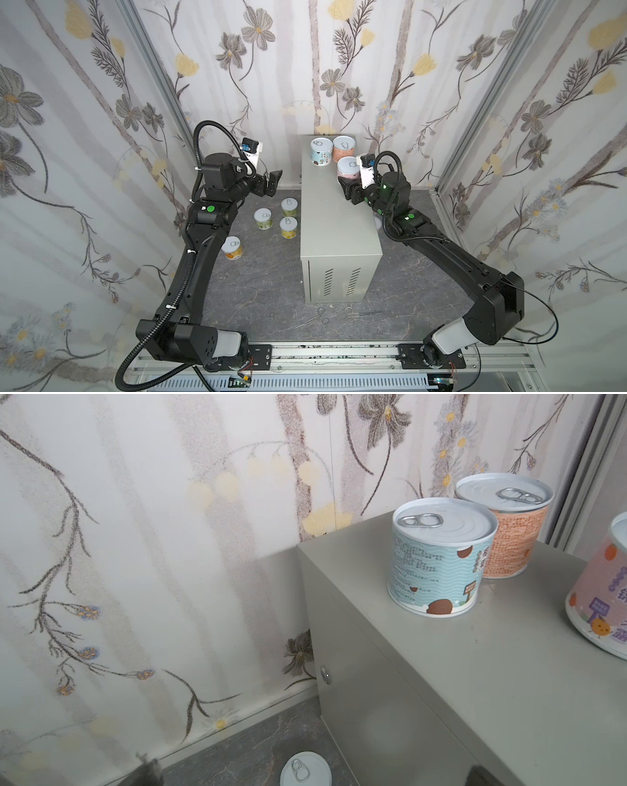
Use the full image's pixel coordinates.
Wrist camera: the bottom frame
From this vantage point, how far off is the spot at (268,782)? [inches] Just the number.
19.4
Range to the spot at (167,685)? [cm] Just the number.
50.4
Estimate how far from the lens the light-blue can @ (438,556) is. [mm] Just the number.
216
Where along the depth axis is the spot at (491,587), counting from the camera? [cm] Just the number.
26.9
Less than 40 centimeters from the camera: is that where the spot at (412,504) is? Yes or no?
yes
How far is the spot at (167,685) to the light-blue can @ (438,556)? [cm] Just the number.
47.2
